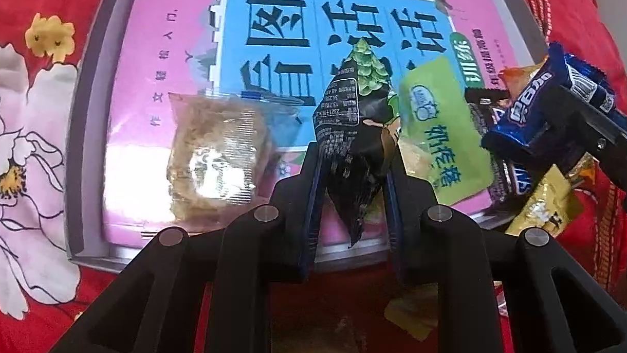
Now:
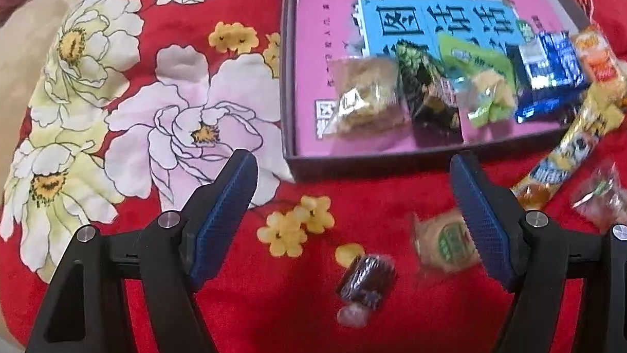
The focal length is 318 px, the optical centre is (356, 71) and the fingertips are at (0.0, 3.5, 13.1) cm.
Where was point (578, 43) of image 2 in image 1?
[530, 76]
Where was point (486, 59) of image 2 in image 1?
[398, 94]
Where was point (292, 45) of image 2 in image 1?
[115, 52]
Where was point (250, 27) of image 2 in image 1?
[68, 22]
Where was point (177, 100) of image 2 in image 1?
out of view
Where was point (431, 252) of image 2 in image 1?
out of view
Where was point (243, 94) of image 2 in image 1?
[51, 125]
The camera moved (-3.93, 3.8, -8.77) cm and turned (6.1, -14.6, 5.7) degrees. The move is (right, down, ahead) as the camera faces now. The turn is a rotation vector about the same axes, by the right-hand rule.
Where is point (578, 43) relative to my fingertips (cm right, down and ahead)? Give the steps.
Match in image 1: (530, 76)
Lens distortion: too large to triangulate
Depth: about 24.7 cm
Right of the camera: about 21.0 cm
Down from the camera: about -2.6 cm
Offset = (right, down, depth) - fingertips = (21.0, -2.6, 24.7) - (0.0, 3.5, 13.1) = (21.0, -6.1, 11.6) cm
Would closing now pinch that exact spot? no
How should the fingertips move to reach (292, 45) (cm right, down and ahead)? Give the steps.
Match in image 1: (115, 52)
Lens distortion: too large to triangulate
Depth: about 24.3 cm
Right of the camera = (x - centre x) * depth / focal length = (292 - 356) * 24.3 / 318 = -4.9 cm
Down from the camera = (y - centre y) * depth / focal length = (45 - 71) * 24.3 / 318 = -2.0 cm
Offset = (right, down, depth) - fingertips = (-4.9, -2.0, 24.3) - (0.0, 3.5, 13.1) = (-4.9, -5.5, 11.2) cm
Would closing now pinch that exact spot? no
